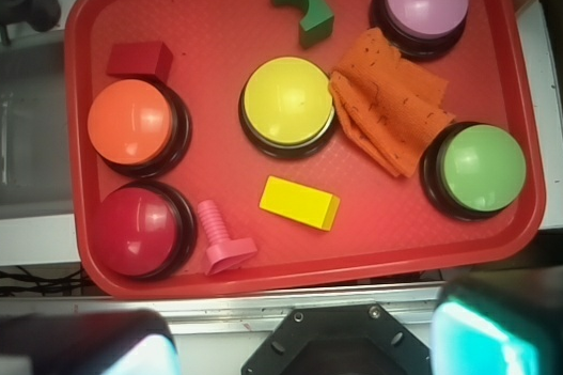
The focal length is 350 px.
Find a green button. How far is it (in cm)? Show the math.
Pixel: (482, 168)
Opposite edges: (464, 131), (503, 207)
Span in the image = √((503 - 464)² + (207 - 131)²) = 85 px
Actual span ≈ 7.0 cm
Depth = focal length × actual span / span in the image = 350 × 7.0 / 85 = 28.8 cm
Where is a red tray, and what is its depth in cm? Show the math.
Pixel: (81, 137)
Opposite edges: (70, 143), (528, 88)
Span in the image = √((528 - 70)² + (143 - 88)²) = 461 px
Actual span ≈ 40.5 cm
Depth = focal length × actual span / span in the image = 350 × 40.5 / 461 = 30.7 cm
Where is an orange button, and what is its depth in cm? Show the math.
Pixel: (129, 121)
Opposite edges: (99, 152), (159, 92)
Span in the image = √((159 - 99)² + (152 - 92)²) = 85 px
Actual span ≈ 6.8 cm
Depth = focal length × actual span / span in the image = 350 × 6.8 / 85 = 28.0 cm
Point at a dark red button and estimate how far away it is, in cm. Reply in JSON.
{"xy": [138, 227], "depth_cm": 27.5}
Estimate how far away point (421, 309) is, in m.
0.296
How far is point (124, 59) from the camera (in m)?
0.293
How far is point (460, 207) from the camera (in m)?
0.289
